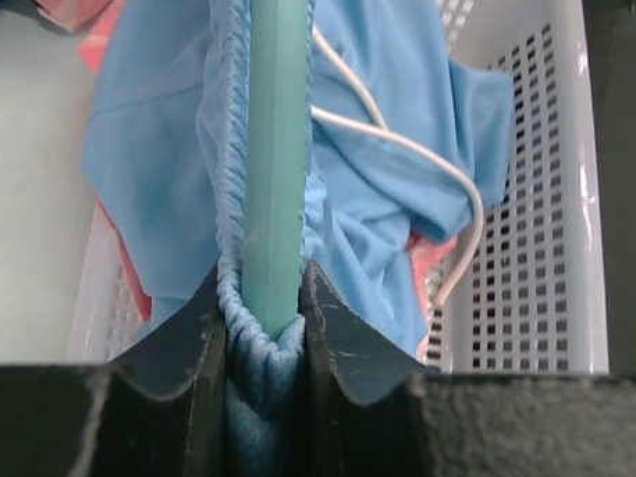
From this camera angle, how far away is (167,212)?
0.24m

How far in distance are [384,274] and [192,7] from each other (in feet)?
0.62

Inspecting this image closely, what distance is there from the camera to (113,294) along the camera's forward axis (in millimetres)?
266

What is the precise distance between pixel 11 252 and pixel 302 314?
1.063 feet

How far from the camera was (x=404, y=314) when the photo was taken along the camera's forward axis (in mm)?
337

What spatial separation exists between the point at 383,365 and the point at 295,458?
0.03 metres

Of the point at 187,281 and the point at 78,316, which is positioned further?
the point at 78,316

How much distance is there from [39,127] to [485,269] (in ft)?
1.08

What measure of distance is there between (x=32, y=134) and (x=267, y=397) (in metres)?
0.36

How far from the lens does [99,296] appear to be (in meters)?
0.26

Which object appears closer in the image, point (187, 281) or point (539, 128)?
point (187, 281)

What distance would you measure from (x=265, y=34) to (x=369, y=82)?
0.24 metres

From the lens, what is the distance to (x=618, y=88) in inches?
17.80

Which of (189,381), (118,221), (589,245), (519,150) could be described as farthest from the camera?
(519,150)

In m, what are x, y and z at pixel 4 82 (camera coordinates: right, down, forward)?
(-0.235, -0.117, 0.384)

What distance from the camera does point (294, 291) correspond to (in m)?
0.11

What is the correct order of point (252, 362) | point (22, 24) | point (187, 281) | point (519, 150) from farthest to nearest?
1. point (22, 24)
2. point (519, 150)
3. point (187, 281)
4. point (252, 362)

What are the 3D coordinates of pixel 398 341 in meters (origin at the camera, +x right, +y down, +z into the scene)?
(0.046, 0.059, 0.321)

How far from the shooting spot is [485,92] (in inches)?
14.16

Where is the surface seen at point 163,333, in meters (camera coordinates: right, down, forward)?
(-0.027, 0.017, 0.094)

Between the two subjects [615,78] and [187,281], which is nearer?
[187,281]

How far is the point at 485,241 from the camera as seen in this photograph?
37.6 cm

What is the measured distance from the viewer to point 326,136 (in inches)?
12.68
